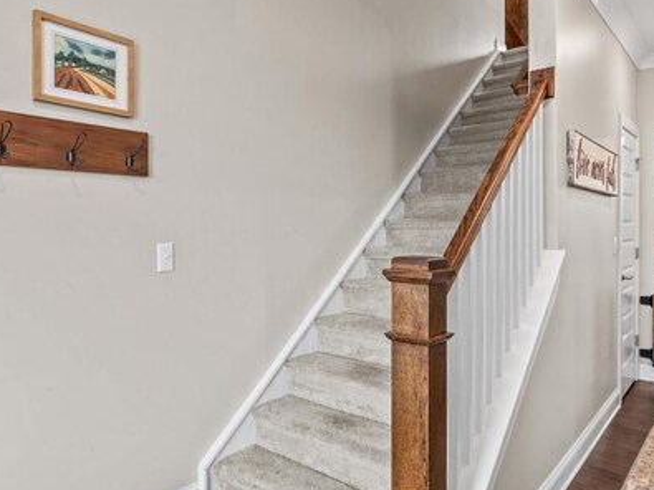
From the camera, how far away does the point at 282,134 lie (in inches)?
102

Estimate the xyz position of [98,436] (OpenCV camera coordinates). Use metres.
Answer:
(-0.82, 0.68, 1.87)

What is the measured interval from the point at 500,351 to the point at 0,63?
2.03 meters

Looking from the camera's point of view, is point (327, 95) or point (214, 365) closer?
point (214, 365)

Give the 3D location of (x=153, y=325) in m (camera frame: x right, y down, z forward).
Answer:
(-0.68, 0.31, 2.03)

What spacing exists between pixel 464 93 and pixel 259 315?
292 cm

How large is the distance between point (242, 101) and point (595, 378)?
2657mm

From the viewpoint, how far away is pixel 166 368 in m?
2.09

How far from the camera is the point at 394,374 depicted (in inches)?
63.1

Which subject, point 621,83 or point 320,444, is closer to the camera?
point 320,444

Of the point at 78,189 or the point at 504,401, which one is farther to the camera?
the point at 504,401

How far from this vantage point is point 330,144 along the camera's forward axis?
294 centimetres

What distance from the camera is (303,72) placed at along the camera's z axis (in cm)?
273

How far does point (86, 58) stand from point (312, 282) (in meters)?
1.56

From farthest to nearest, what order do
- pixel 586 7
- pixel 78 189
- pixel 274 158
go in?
pixel 586 7 → pixel 274 158 → pixel 78 189

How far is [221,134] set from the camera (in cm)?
227

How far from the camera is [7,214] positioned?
5.18ft

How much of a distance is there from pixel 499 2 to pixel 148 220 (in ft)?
15.2

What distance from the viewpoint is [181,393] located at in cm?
215

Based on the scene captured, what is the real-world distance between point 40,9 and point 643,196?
477 cm

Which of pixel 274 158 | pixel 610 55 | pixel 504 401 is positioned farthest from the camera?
pixel 610 55

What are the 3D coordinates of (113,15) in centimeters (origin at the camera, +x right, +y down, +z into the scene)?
(-77, -83, 184)

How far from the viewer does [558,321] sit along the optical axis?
2.78 metres
